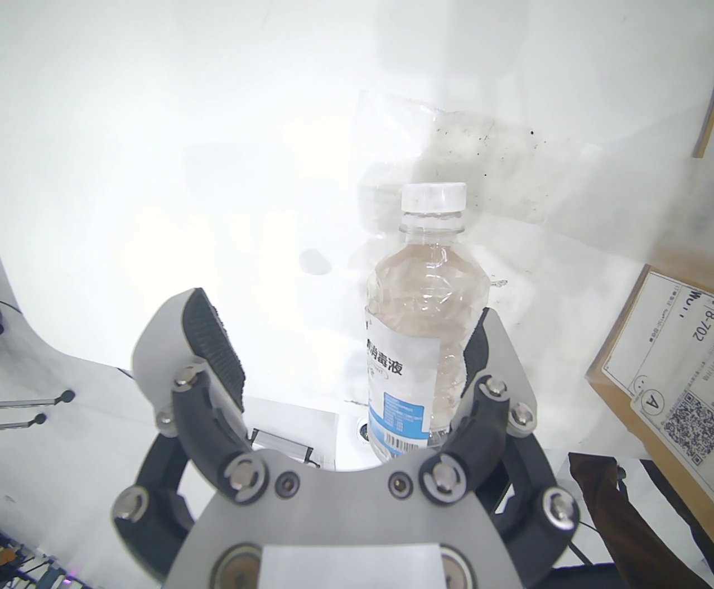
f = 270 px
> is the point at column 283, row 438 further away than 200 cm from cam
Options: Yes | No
No
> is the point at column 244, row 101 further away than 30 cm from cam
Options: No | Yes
No
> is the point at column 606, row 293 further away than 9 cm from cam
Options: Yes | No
Yes
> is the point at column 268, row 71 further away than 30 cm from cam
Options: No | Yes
No
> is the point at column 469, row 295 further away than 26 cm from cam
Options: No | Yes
No
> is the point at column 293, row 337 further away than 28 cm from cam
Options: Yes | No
No
